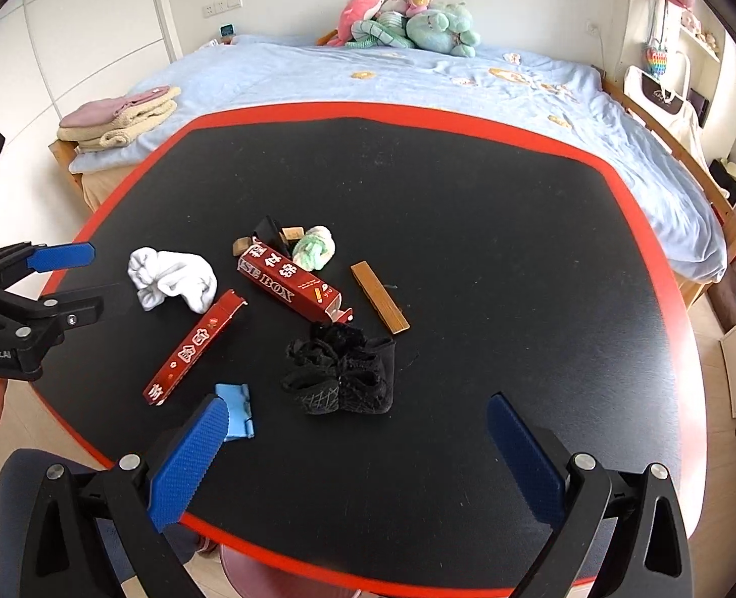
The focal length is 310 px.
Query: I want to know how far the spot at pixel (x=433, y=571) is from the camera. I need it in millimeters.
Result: 113 mm
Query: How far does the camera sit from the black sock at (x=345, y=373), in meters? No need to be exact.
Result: 0.14 m
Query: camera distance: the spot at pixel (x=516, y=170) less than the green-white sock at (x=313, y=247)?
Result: no
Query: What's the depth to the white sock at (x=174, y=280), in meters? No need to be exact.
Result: 0.18 m
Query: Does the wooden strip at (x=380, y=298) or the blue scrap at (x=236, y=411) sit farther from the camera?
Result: the wooden strip
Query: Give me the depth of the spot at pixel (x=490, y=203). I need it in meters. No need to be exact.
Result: 0.27 m
